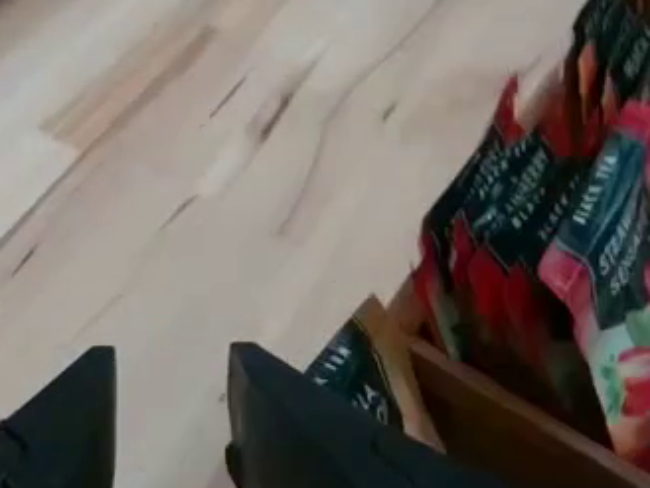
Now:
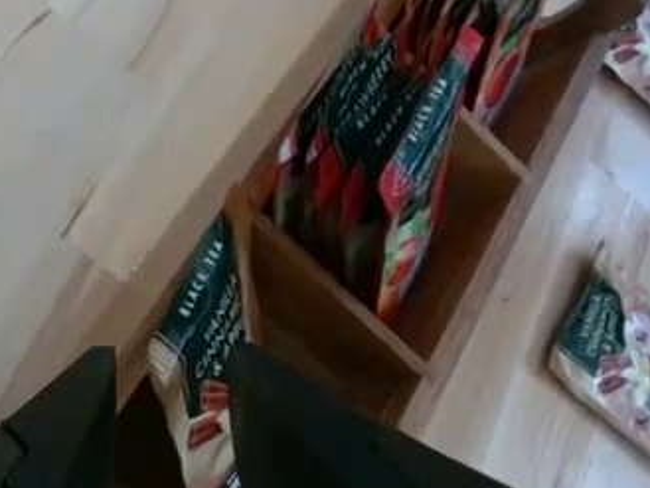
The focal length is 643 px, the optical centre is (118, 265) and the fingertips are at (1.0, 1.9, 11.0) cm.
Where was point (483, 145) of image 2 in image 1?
out of view
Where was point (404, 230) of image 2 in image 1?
[616, 335]
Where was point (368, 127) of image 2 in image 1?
[527, 224]
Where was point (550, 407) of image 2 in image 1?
out of view
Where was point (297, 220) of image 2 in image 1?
[474, 348]
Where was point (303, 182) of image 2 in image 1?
[460, 298]
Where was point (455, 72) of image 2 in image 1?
[626, 148]
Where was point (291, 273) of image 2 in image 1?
[477, 406]
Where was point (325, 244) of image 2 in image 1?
[523, 374]
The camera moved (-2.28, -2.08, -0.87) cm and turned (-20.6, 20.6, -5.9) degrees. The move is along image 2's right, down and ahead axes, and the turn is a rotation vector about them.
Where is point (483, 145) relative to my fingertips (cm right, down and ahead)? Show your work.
Same point in image 1: out of view, so can't triangulate
Depth by eye ≈ 19.6 cm
Right of the camera = (x - centre x) * depth / focal length = (483 - 118) * 19.6 / 643 = 11.1 cm
Down from the camera = (y - centre y) * depth / focal length = (145 - 265) * 19.6 / 643 = -3.7 cm
Offset = (right, down, depth) - fingertips = (11.1, -3.7, 19.6) - (1.0, 1.9, 11.0) = (10.1, -5.6, 8.6) cm
Is that point where the fingertips would close? no
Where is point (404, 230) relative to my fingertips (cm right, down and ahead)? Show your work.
Same point in image 1: (616, 335)
Lens distortion: small
Without the rotation = (616, 335) rotated by (20.6, -20.6, 5.9) degrees = (323, 139)
Parallax in y = 139 - 230 = -91 px
Pixels from centre = 139 - 265 = -126 px
Depth = (focal length * move down - pixels from centre * move ahead) / parallax = (643 * (-2.08) - (-126) * (-0.87)) / (-91) = (-1337.44 - 109.62) / (-91) = -1447.06 / (-91) = 15.9 cm
Right of the camera = (x - centre x) * depth / focal length = (404 - 118) * 15.9 / 643 = 7.1 cm
Down from the camera = (y - centre y) * depth / focal length = (230 - 265) * 15.9 / 643 = -0.9 cm
Offset = (right, down, depth) - fingertips = (7.1, -0.9, 15.9) - (1.0, 1.9, 11.0) = (6.1, -2.8, 4.9) cm
Is that point where the fingertips would close? no
